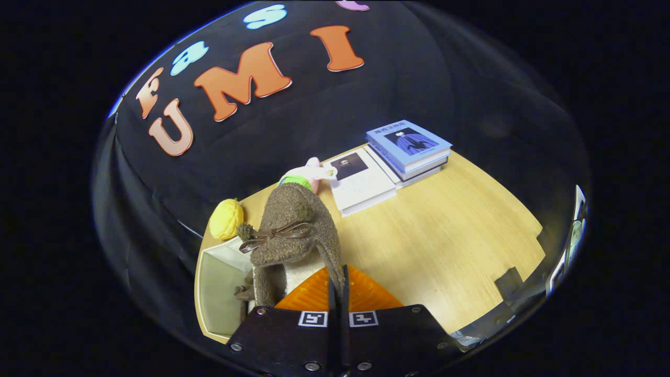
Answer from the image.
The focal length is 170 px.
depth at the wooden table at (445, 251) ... 29.6 centimeters
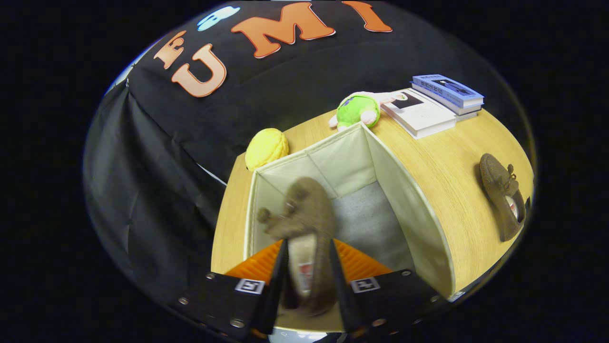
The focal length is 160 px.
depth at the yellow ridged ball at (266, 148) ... 45.5 centimeters
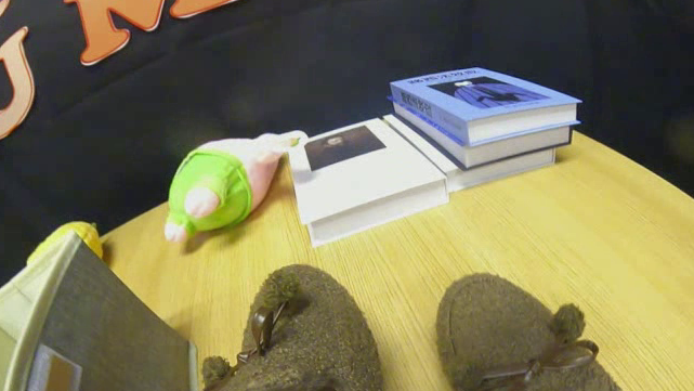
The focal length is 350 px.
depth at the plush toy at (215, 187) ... 39.9 centimeters
